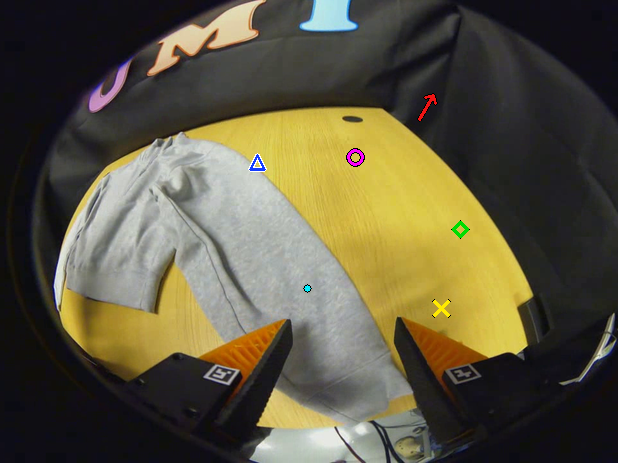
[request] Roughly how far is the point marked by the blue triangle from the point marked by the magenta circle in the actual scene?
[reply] Just about 15.4 cm.
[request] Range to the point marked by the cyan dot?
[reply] The point marked by the cyan dot sits about 17.0 cm away.
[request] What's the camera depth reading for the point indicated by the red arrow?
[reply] Maybe 44.0 cm.
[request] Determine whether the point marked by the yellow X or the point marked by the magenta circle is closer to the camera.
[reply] That would be the point marked by the yellow X.
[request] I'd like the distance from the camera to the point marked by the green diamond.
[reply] Roughly 19.9 cm from the viewpoint.
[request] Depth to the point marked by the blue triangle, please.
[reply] That's 30.3 cm.
